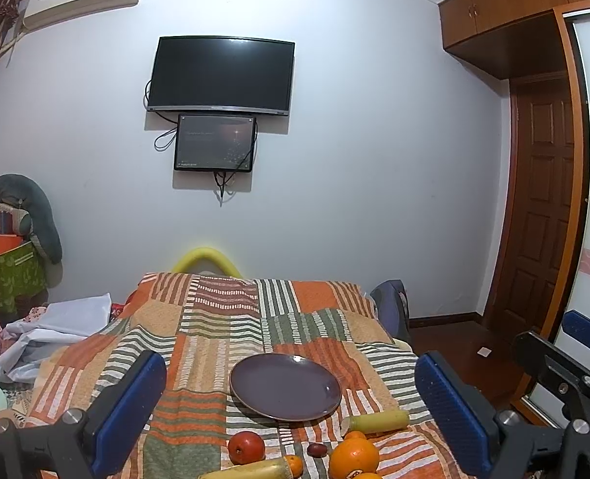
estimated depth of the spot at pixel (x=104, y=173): 4.4 feet
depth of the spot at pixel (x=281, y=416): 1.3 feet
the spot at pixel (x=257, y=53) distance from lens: 4.4 feet
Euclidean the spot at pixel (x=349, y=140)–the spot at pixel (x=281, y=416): 5.0 feet
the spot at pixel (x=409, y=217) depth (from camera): 5.9 feet
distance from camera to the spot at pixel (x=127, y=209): 4.6 feet
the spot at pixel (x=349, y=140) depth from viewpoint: 5.3 feet
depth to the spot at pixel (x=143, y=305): 2.1 feet
